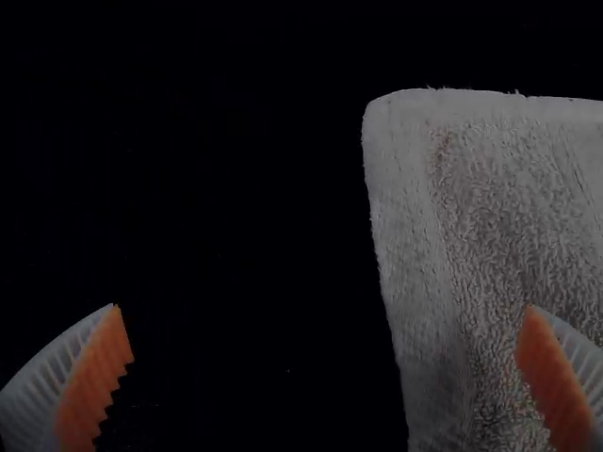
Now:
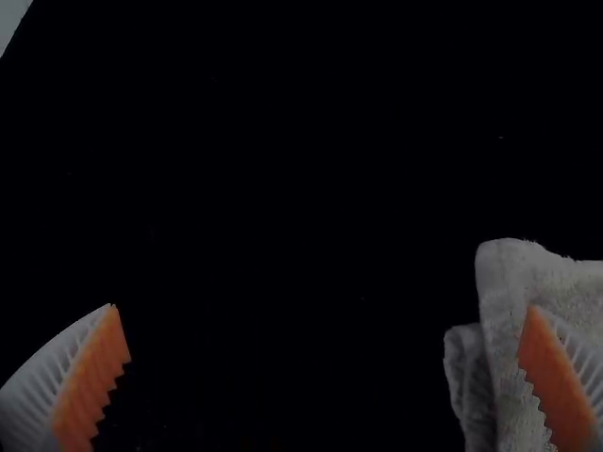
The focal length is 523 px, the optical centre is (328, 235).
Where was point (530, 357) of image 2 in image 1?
on the gripper
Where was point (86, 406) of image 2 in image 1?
on the gripper
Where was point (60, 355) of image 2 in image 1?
on the gripper
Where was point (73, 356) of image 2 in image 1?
on the gripper
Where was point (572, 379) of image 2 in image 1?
on the gripper
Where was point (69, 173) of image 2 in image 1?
out of view
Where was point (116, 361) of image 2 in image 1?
on the gripper
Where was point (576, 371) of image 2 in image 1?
on the gripper
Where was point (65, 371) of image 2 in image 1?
on the gripper
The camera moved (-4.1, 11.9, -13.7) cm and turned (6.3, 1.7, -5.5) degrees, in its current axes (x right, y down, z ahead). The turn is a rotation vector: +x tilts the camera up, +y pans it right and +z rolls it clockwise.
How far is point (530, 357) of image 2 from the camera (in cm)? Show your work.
In image 1: it moves with the camera, so can't triangulate
Depth by eye ≈ 11.8 cm
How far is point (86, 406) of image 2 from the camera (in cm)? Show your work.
In image 1: it moves with the camera, so can't triangulate
Depth by eye ≈ 9.6 cm
